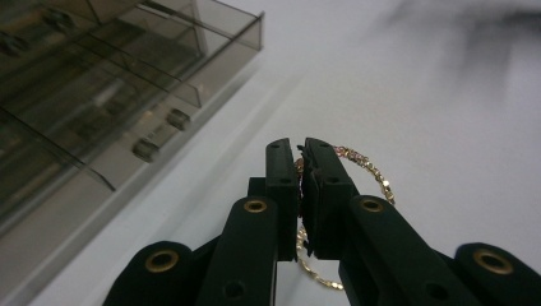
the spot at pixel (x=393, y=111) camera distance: 225 millimeters
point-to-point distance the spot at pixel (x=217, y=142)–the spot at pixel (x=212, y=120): 22 millimeters
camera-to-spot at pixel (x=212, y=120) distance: 220 millimeters
